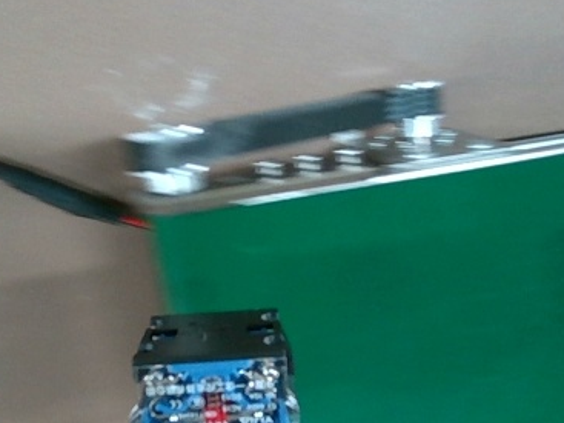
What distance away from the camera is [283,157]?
21.5 centimetres

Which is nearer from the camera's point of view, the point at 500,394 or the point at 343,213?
the point at 343,213

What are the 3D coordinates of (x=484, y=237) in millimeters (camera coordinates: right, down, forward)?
(75, 10, 223)

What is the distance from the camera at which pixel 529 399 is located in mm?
246

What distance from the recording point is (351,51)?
26.6 centimetres

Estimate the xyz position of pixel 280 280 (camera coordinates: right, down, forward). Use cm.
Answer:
(-0.1, 2.5, 21.4)

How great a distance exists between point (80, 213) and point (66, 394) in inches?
3.69

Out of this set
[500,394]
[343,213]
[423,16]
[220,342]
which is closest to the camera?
[220,342]

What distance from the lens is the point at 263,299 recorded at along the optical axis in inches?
8.45

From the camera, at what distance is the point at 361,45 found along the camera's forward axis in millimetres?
266

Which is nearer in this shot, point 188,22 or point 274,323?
point 274,323

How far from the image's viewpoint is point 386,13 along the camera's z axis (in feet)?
0.867

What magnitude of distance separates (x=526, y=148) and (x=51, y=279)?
206 mm

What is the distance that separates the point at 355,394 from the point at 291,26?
0.154m

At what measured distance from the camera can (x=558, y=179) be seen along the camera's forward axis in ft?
0.729

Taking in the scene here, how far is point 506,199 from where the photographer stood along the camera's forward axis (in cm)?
22.1

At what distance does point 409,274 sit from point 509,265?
0.039 meters

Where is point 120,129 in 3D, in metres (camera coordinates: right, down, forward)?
(-0.069, -0.035, 0.255)

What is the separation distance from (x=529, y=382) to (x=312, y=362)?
3.65 inches

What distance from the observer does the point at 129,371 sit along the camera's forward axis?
0.284m

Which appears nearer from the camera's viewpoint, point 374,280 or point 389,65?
point 374,280

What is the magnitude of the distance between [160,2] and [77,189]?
0.086 meters

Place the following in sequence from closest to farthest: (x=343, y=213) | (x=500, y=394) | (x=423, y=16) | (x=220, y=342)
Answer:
(x=220, y=342), (x=343, y=213), (x=500, y=394), (x=423, y=16)
